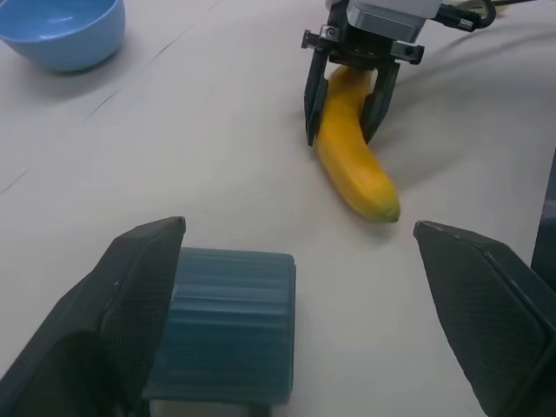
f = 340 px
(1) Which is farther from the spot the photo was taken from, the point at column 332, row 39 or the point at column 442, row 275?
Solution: The point at column 332, row 39
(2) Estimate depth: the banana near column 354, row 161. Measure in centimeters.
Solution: 24.8 centimeters
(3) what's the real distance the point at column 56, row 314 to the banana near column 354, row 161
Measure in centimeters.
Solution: 21.8 centimeters
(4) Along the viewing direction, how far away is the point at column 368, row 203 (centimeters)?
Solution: 23.5 centimeters
